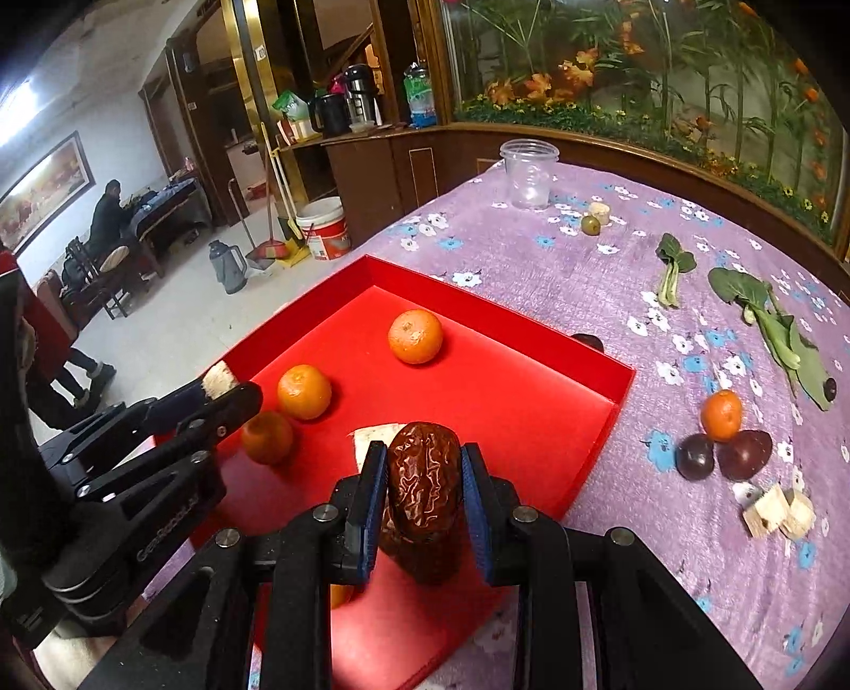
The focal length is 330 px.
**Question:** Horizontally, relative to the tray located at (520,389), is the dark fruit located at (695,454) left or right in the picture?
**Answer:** Right

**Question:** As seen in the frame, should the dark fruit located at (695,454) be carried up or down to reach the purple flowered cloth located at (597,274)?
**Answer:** Up

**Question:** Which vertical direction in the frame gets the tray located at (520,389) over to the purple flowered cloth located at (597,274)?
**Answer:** Up

